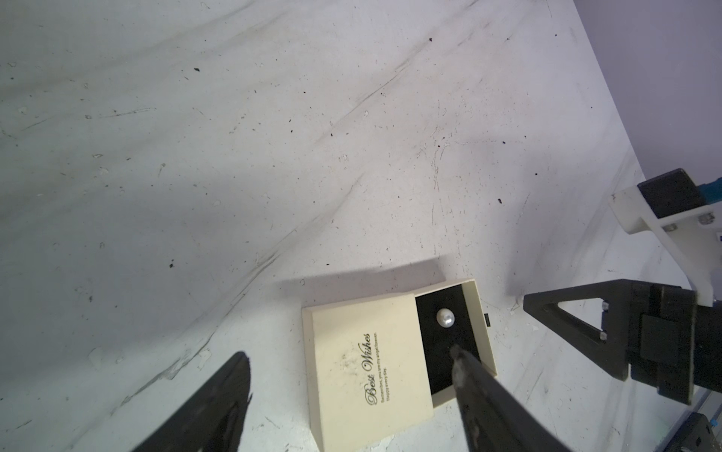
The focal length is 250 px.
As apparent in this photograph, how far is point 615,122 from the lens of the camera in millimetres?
455

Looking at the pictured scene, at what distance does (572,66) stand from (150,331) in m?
0.665

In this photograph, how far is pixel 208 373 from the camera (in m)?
0.164

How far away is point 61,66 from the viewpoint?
0.566ft

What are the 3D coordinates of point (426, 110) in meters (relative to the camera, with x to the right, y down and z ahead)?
(0.080, -0.120, 0.288)

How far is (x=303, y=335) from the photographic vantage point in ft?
0.619

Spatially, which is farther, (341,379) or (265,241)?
(265,241)

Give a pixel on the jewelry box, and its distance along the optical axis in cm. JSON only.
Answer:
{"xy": [351, 374], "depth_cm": 16.2}

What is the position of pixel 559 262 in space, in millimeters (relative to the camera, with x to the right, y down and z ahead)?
(252, 46, 313)

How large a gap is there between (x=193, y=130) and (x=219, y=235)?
8.0 cm

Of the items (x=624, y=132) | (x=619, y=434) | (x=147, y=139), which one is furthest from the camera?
(x=624, y=132)

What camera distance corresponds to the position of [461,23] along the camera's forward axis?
0.350 meters

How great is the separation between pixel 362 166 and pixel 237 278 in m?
0.139

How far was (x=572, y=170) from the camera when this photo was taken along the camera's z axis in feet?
1.212

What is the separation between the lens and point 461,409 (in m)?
0.090

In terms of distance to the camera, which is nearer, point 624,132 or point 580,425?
point 580,425

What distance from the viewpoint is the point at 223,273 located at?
0.180 meters

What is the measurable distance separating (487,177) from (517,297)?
0.422ft
